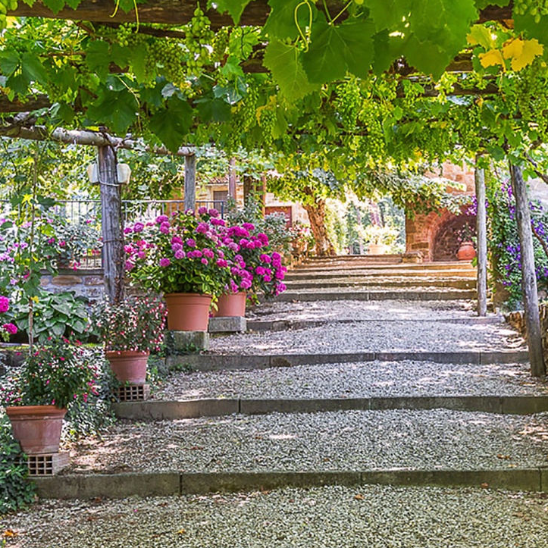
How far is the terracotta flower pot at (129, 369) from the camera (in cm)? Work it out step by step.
Edges: (105, 355), (149, 355)
Real size: about 29.6 cm
Size in the image = 149 - 105 = 44 px
Focal length: about 830 px
Depth = focal length * real size / size in the image = 830 * 29.6 / 44 = 558.4 cm
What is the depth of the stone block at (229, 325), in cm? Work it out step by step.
Edges: (208, 325), (246, 325)
Real size: about 38.2 cm
Size in the image = 246 - 208 = 38 px
Depth = focal length * real size / size in the image = 830 * 38.2 / 38 = 834.4 cm
